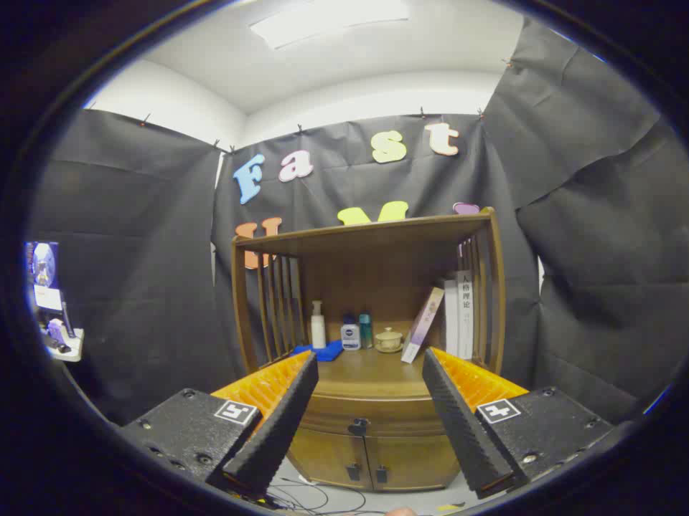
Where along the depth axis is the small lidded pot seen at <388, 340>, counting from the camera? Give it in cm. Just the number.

63.3

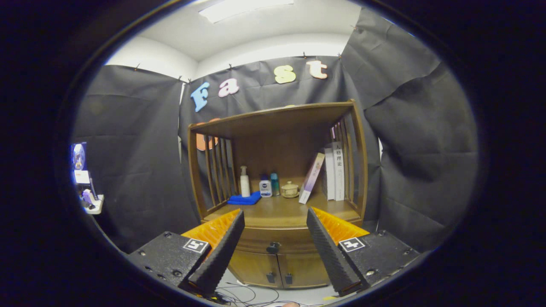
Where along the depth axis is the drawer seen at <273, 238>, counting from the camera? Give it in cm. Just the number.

34.7

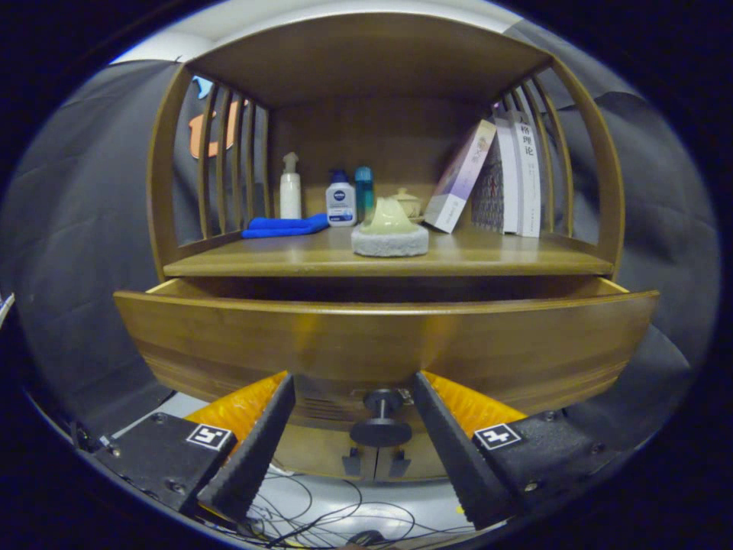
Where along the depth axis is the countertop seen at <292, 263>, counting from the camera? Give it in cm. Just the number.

20.8

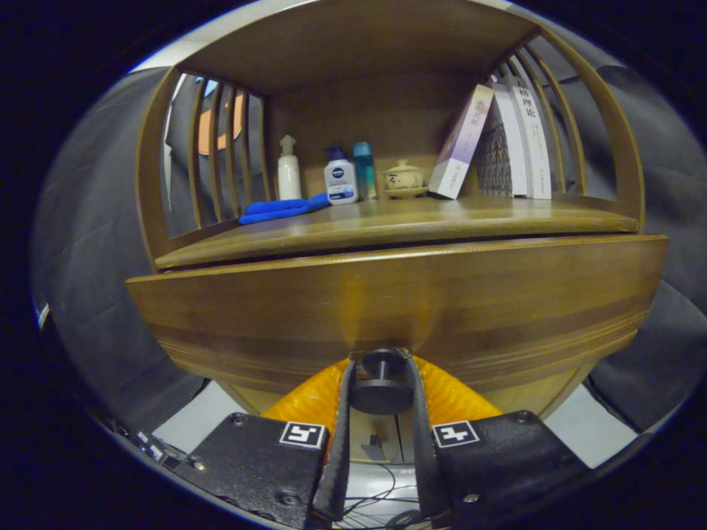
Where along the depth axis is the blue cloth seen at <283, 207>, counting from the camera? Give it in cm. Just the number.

37.7

